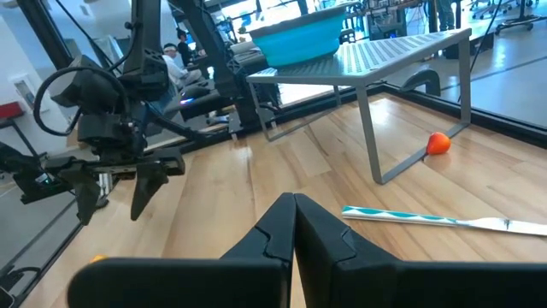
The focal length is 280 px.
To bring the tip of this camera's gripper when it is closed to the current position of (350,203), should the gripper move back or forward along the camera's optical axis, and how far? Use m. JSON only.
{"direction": "forward", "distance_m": 0.259}

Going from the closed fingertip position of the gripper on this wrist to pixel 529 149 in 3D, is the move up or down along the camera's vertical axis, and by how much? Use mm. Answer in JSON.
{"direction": "up", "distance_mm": 27}

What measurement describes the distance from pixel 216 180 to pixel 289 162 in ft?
0.48

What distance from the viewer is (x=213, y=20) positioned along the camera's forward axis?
609 mm

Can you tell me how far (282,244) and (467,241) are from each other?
28.3 cm

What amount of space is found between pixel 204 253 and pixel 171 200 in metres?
0.19

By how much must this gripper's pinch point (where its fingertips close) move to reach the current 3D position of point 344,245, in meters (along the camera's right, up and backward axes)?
(0.007, -0.003, 0.045)

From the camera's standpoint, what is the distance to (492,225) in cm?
27.3

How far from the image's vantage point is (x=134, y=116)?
0.43 meters

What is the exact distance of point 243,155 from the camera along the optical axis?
62.0 centimetres

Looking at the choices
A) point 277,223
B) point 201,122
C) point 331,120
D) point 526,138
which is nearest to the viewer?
point 277,223

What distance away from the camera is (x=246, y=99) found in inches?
28.06

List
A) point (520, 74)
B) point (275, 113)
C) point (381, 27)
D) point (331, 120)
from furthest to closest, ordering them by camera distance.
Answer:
point (381, 27) > point (520, 74) > point (275, 113) > point (331, 120)

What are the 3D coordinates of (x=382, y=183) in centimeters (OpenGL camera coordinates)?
(15.6, -3.9, -38.6)

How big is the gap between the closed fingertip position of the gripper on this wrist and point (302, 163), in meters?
0.40

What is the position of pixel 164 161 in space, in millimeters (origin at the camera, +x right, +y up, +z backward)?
(-157, -8, -408)

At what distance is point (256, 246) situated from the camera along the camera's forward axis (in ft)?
0.21

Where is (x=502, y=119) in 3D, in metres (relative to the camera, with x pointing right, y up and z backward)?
(0.353, 0.056, -0.419)

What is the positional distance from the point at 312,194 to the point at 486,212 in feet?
0.68

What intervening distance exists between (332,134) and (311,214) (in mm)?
520

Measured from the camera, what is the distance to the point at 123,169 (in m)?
0.41

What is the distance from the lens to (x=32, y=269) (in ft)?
1.39

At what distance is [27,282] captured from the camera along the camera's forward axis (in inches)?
15.89

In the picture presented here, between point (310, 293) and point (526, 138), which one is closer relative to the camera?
point (310, 293)

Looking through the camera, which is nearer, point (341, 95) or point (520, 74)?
point (341, 95)

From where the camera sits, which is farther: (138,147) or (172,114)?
(172,114)

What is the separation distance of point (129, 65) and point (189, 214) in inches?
10.58
